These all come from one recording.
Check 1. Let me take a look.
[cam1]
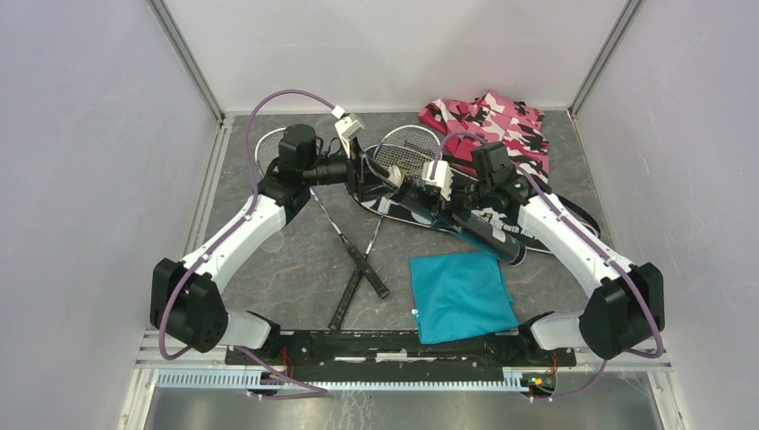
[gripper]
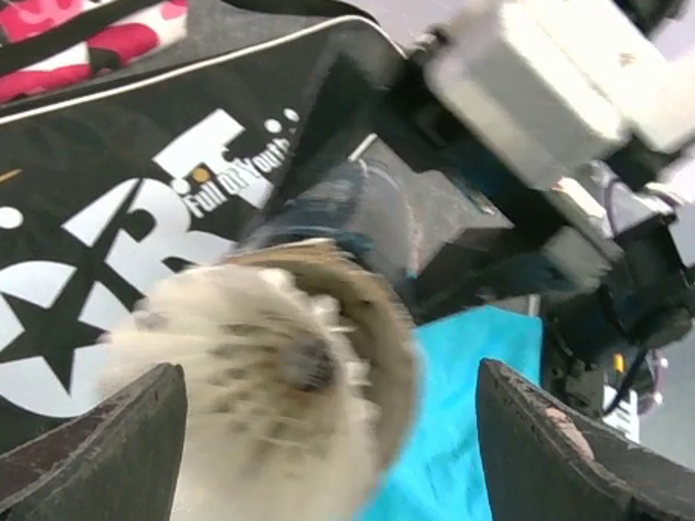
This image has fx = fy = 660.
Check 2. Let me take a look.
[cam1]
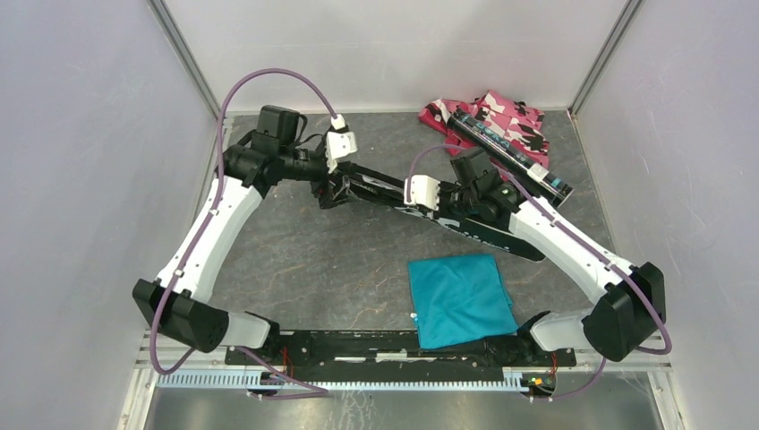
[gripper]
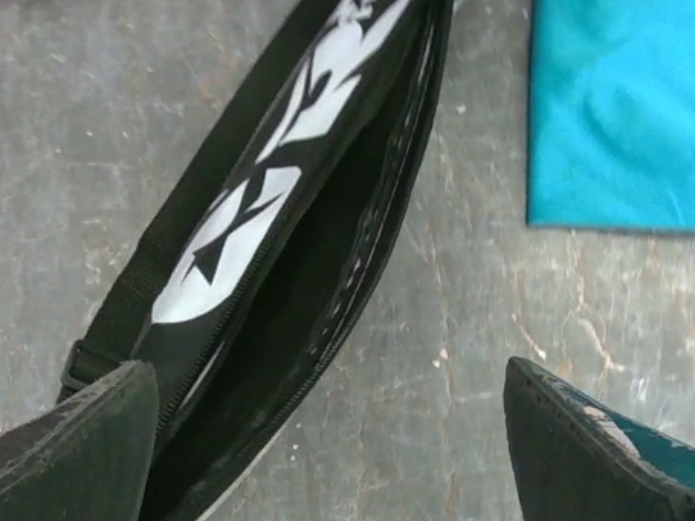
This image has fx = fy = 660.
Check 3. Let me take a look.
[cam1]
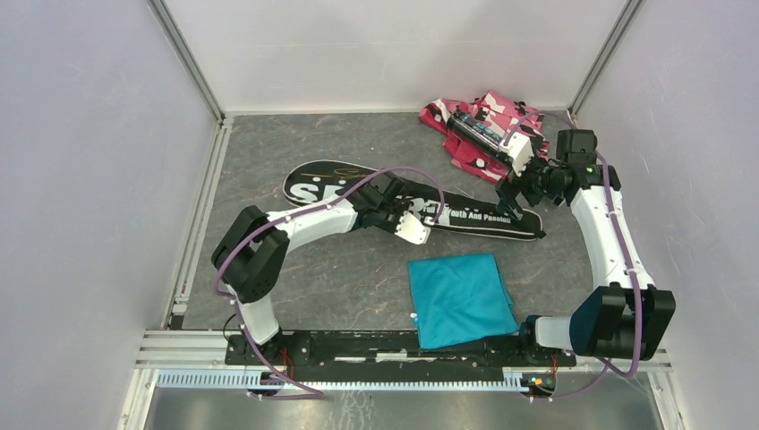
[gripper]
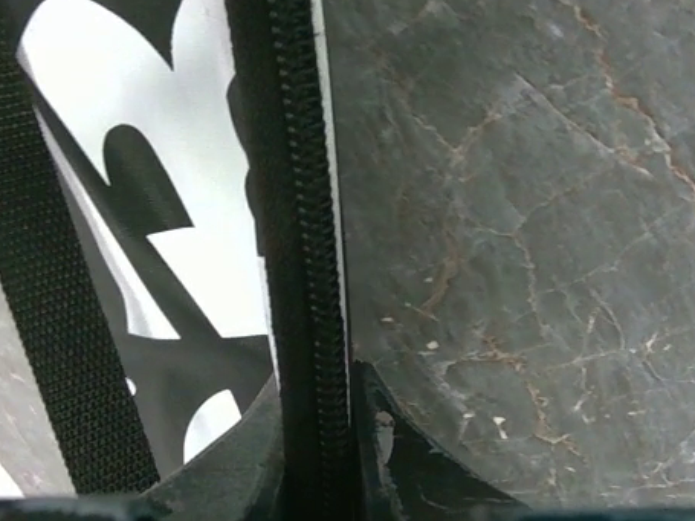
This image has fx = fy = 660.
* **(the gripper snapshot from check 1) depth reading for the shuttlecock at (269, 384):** 17.6 cm.
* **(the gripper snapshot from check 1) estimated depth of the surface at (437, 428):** 46.4 cm.
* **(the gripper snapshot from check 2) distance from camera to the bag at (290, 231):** 25.0 cm.
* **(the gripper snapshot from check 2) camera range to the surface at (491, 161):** 43.7 cm.
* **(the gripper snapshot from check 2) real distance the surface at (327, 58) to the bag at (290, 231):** 9.5 cm.
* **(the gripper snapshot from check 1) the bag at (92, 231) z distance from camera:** 43.1 cm.
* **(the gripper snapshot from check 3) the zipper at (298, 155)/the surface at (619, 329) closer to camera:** The zipper at (298, 155).
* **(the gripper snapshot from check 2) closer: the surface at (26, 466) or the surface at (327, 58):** The surface at (26, 466).
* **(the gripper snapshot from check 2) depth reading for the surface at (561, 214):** 41.4 cm.
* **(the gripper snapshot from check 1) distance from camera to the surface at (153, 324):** 16.1 cm.
